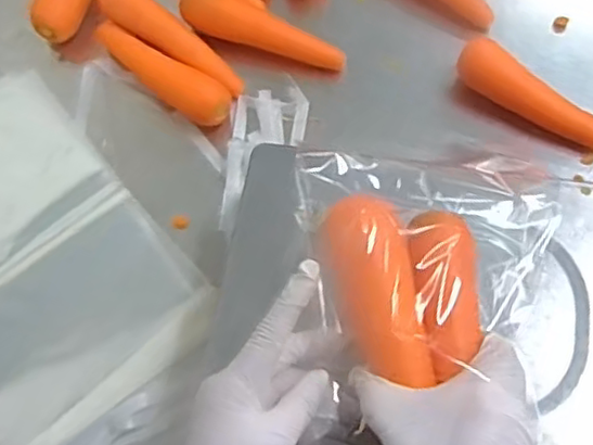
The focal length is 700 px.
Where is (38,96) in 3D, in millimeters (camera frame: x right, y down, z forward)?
(-254, -125, 708)

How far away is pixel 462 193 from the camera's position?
19.10 inches

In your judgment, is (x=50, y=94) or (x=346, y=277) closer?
(x=346, y=277)

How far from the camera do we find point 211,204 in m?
0.646

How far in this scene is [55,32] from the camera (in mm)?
708

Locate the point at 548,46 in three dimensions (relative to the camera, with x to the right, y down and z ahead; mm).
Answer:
(252, -176, 686)

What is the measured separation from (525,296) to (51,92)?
49.6cm

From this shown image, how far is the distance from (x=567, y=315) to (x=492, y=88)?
24.7 centimetres

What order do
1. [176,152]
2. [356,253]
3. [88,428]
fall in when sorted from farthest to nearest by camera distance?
[176,152] → [88,428] → [356,253]

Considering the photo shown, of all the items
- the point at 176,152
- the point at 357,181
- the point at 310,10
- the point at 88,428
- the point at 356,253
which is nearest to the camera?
the point at 356,253

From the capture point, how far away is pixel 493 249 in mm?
477

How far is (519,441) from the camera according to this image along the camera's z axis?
36.2 centimetres

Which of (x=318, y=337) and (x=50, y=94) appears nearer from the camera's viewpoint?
(x=318, y=337)

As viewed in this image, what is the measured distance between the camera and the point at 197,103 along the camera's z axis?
68.2 centimetres

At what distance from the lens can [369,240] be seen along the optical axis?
1.317 feet

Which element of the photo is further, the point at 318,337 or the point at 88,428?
the point at 88,428

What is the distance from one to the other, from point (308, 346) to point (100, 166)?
338mm

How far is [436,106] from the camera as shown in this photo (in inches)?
25.50

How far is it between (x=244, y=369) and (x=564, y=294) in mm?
234

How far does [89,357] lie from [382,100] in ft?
1.147

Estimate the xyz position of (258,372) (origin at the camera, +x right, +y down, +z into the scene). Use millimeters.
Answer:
(-20, 83, 388)

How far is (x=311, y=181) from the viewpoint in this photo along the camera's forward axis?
1.409 ft
